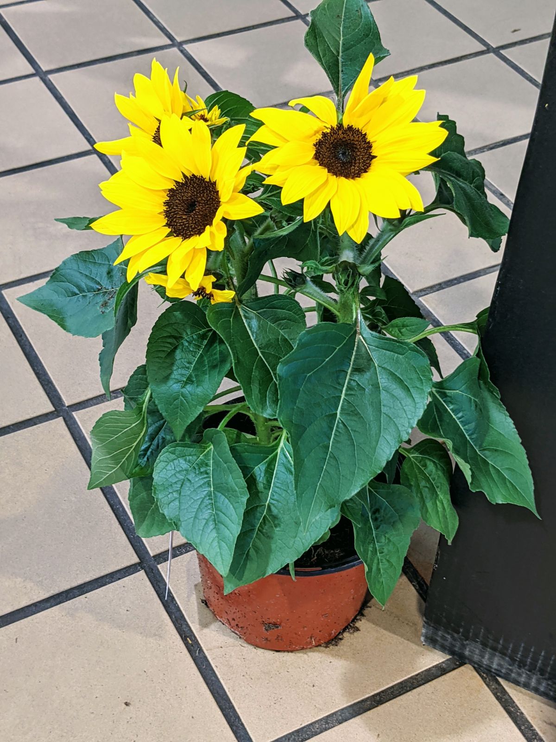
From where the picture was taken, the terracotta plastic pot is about 1.418m away.
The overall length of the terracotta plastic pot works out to 0.157m.
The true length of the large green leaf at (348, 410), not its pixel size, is 0.163m.
